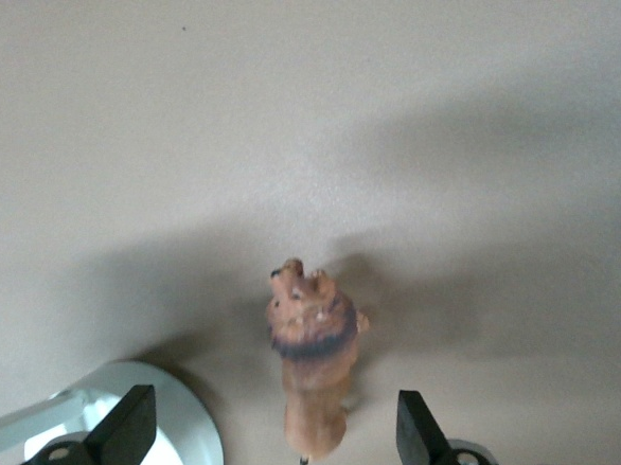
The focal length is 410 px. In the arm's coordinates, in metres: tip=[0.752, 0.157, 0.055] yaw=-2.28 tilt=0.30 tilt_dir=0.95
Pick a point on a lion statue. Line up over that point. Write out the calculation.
Lion statue: pixel (313, 374)
Spot straight below the gripper: (284, 405)
Error right in the image: about 0.016 m
Error up in the image: about 0.019 m
Image right, in the arm's axes = (cos(yaw), sin(yaw)) = (cos(-2.28), sin(-2.28)) = (-0.651, -0.759)
Image up, in the arm's axes = (-sin(yaw), cos(yaw)) = (0.759, -0.651)
Move = error right * image right + error up * image up = 0.016 * (-0.651, -0.759) + 0.019 * (0.759, -0.651) = (0.004, -0.025) m
Goal = tip + move = (0.752, 0.157) + (0.004, -0.025) = (0.756, 0.132) m
Length of the move = sqrt(0.004^2 + (-0.025)^2) = 0.025 m
Already lined up (within 0.02 m)? 0.025 >= 0.02, so no
